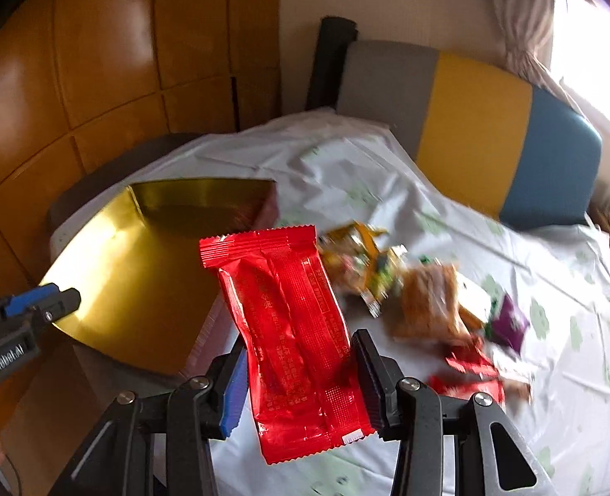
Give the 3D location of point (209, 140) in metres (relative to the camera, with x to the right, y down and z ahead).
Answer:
(-0.264, -0.304, 0.633)

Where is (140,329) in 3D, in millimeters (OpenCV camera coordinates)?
(-173, 82, 218)

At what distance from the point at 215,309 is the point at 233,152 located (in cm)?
45.3

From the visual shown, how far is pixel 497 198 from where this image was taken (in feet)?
2.39

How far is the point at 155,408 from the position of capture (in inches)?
2.33

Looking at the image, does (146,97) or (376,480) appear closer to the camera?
(376,480)

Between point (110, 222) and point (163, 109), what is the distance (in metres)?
0.72

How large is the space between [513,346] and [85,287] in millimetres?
534

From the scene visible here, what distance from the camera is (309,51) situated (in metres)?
1.09

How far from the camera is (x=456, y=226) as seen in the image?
345 mm

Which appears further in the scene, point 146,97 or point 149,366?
point 146,97

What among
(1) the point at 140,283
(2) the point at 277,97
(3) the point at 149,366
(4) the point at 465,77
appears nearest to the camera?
(3) the point at 149,366

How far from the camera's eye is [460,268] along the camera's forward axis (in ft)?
0.94

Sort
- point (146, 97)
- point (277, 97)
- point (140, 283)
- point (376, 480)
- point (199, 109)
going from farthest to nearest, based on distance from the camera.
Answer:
1. point (277, 97)
2. point (199, 109)
3. point (146, 97)
4. point (140, 283)
5. point (376, 480)

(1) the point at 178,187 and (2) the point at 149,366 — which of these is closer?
(2) the point at 149,366

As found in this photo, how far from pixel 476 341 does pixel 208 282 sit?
277 mm

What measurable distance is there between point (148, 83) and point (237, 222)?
85.6 centimetres

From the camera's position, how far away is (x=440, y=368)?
0.19m

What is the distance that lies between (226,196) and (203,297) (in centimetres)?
16.8

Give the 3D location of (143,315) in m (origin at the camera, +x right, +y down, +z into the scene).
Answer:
(-0.176, 0.070, 0.231)

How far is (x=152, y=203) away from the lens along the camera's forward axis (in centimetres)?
38.3

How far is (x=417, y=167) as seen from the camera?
0.79 m

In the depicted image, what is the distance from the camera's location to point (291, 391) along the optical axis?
0.303ft
